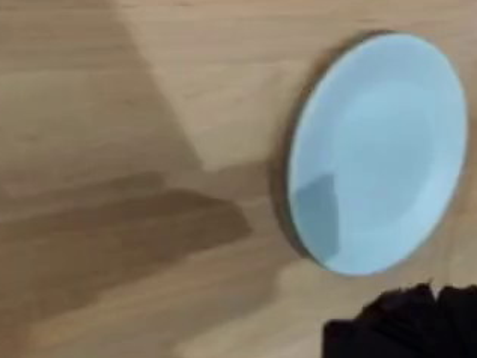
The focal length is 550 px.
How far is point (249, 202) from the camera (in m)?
0.232
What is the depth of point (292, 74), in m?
0.223
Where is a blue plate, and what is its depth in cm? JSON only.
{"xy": [378, 152], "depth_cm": 26.4}
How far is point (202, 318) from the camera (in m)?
0.239
